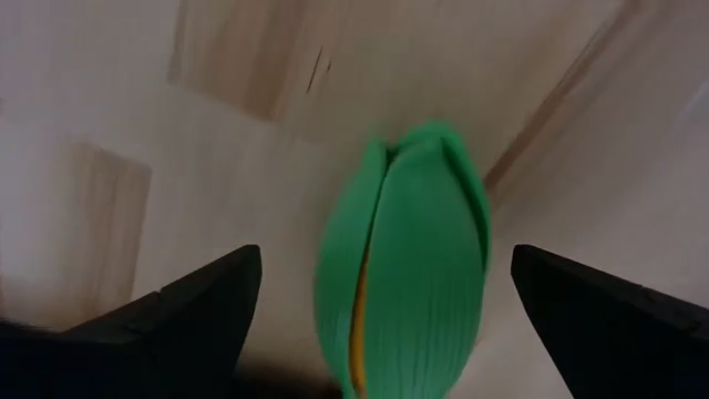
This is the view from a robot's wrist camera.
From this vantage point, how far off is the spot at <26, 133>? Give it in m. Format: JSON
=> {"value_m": 0.102}
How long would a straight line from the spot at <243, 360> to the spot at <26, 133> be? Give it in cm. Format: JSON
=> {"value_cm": 11.7}
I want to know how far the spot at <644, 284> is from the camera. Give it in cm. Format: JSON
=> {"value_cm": 13.1}
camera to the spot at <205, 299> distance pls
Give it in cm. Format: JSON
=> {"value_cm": 7.5}
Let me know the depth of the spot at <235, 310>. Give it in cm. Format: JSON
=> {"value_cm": 8.9}
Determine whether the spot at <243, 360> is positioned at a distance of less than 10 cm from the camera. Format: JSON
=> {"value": false}
